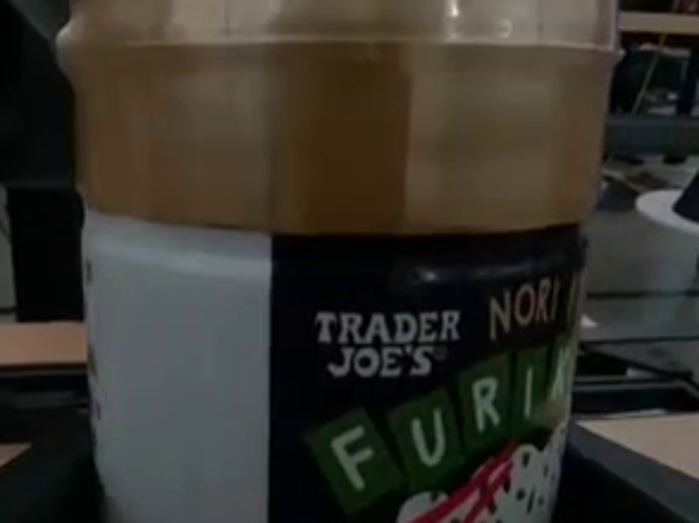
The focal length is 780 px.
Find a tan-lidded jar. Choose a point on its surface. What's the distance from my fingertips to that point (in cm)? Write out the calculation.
Where the fingertips would meet: at (322, 448), depth ≈ 10.9 cm
Tan-lidded jar: at (344, 87), depth ≈ 6.6 cm
Ahead = object depth - fingertip depth = 6.6 - 10.9 = -4.3 cm
Right of the fingertips ≈ -0.2 cm
Down from the fingertips ≈ -3.8 cm
Straight-line distance = √(ahead² + right² + down²) = √((-4.3)² + (-0.2)² + (-3.8)²) = 5.7 cm
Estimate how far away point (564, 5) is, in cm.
6.9
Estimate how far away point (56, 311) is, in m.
0.936
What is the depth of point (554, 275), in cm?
7.6
